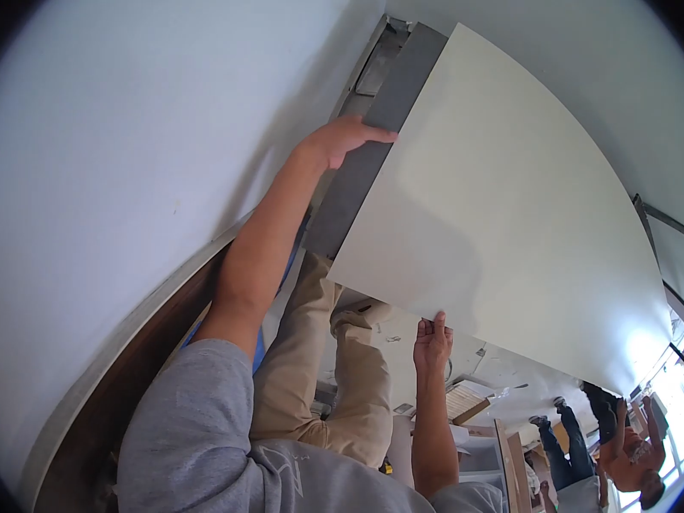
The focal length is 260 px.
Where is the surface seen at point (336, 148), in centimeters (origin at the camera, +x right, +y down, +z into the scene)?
(-0.8, -14.4, 33.2)

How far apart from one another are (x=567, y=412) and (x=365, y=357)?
187.8cm

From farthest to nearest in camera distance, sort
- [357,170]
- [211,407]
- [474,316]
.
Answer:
[474,316], [357,170], [211,407]

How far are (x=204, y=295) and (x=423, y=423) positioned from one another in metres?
0.411

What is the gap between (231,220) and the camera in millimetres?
339

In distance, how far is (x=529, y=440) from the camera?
57.41 inches

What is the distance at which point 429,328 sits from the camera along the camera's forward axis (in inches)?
19.88

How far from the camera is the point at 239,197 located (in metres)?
0.338

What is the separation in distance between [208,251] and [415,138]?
31.4 centimetres

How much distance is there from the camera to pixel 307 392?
446 mm

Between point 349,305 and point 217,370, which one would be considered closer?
point 217,370

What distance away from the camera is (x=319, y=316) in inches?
22.42

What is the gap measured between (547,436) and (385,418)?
5.905 feet

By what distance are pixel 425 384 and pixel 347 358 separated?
1.099 feet

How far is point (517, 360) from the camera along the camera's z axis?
45.58 inches

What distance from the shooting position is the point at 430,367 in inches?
17.43

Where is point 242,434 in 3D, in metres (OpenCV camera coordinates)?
(-0.078, 0.138, 0.159)

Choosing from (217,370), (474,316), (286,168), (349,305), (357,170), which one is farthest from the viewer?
(349,305)

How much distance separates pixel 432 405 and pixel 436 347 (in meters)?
0.111

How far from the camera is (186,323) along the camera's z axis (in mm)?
240

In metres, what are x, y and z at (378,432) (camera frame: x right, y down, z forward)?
(0.078, 0.376, 0.469)

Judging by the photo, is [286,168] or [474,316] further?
[474,316]

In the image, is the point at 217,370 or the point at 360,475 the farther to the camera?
the point at 360,475
